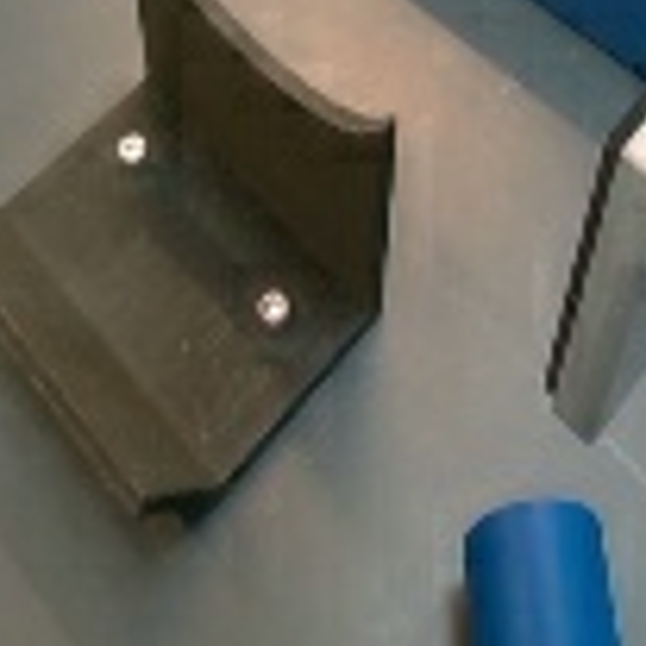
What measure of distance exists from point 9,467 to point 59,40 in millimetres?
147

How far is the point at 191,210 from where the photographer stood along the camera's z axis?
0.35 meters

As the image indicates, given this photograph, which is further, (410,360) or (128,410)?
(410,360)

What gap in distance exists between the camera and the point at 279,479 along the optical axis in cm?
31.6

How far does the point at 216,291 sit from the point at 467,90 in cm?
12.3

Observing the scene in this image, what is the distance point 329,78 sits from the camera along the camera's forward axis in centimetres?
39.1

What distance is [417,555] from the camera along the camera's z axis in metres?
0.31

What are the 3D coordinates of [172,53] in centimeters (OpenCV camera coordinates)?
(-5.4, -7.3, 35.1)

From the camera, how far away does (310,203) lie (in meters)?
0.33

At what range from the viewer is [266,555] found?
0.30m

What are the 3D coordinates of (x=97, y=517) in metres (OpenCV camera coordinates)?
(-0.072, 0.046, 0.310)

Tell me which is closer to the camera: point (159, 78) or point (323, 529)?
point (323, 529)

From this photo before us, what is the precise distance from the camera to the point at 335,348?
12.98 inches

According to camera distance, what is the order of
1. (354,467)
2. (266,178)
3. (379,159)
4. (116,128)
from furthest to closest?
(116,128) → (266,178) → (354,467) → (379,159)

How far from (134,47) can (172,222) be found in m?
0.08

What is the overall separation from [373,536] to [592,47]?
188 millimetres

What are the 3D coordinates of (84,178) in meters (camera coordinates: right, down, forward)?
(-0.088, -0.040, 0.360)

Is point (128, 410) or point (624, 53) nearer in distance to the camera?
point (128, 410)

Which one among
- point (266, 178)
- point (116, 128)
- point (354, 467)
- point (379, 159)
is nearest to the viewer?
point (379, 159)

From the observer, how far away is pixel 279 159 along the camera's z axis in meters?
0.33

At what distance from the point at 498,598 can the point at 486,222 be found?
12.8 centimetres

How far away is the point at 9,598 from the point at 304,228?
0.13 metres

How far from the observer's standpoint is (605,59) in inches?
15.62
